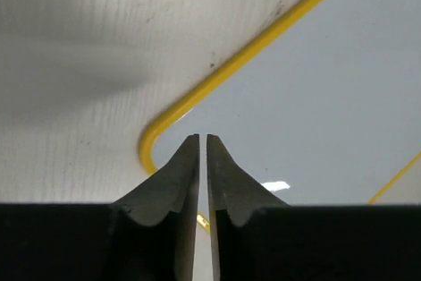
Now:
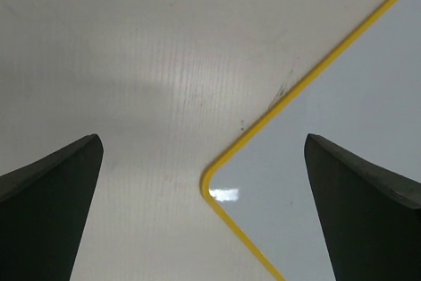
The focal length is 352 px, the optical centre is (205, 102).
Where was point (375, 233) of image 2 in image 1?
on the gripper
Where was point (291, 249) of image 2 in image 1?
hidden
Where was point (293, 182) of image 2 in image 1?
[273, 142]
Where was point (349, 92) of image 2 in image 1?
[370, 20]
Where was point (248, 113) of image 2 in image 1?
[225, 40]
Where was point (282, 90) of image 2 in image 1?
[281, 8]
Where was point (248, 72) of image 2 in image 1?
out of view
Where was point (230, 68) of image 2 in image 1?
out of view
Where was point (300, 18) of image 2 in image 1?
out of view
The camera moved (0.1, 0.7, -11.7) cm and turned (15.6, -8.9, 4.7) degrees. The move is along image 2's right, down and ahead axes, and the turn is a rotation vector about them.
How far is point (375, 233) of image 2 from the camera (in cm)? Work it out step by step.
Same point in image 1: it moves with the camera, so can't triangulate
Depth by eye ~ 8.9 cm
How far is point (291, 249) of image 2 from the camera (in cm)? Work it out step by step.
Same point in image 1: hidden, so can't triangulate
Depth by eye ~ 32.9 cm
